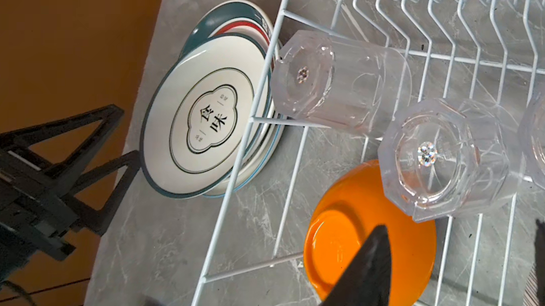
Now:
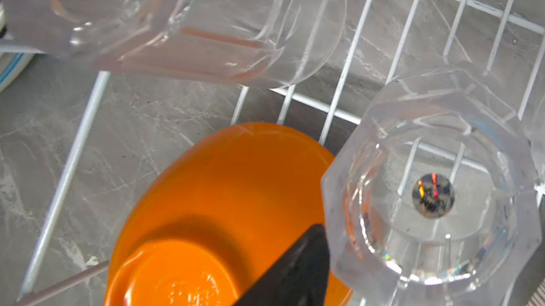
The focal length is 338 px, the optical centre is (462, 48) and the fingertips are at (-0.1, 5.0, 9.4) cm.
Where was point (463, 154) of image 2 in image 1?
[440, 131]
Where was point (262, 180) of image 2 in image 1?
[372, 184]
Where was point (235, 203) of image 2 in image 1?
[359, 195]
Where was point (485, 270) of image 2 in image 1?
[452, 187]
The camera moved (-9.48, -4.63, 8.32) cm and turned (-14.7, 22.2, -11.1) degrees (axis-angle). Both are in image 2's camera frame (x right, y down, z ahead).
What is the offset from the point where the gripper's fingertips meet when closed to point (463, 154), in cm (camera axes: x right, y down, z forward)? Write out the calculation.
In image 1: (440, 131)
Lens distortion: small
Corrected for the turn = (440, 131) rotated by (14.7, -22.2, 11.1) degrees = (292, 27)
Disparity in x = 292 - 463 = -171 px
Pixels from centre = 292 - 462 = -170 px
Depth = (focal length × move right - pixels from centre × move ahead) / disparity = (338 × (-9.48) - (-170) × 8.32) / (-171) = (-3204.24 - (-1414.4)) / (-171) = -1789.84 / (-171) = 10.5 cm
Right of the camera ≈ 0.0 cm
Down from the camera ≈ 3.1 cm
From the fingertips = (right, down, depth) - fingertips = (0.0, 3.1, 10.5) - (-0.1, 5.0, 9.4) = (0.1, -1.9, 1.1) cm
Between the fingers? no
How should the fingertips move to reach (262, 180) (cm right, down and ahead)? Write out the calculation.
In image 1: (372, 184)
Lens distortion: small
Corrected for the turn = (372, 184) rotated by (14.7, -22.2, 11.1) degrees = (198, 72)
Disparity in y = 72 - 180 = -108 px
Pixels from centre = 72 - 48 = 24 px
Depth = (focal length × move down - pixels from centre × move ahead) / disparity = (338 × (-4.63) - 24 × 8.32) / (-108) = (-1564.94 - 199.68) / (-108) = -1764.62 / (-108) = 16.3 cm
Right of the camera ≈ -9.6 cm
Down from the camera ≈ 5.9 cm
From the fingertips = (right, down, depth) - fingertips = (-9.6, 5.9, 16.3) - (-0.1, 5.0, 9.4) = (-9.5, 0.9, 6.9) cm
Between the fingers? no
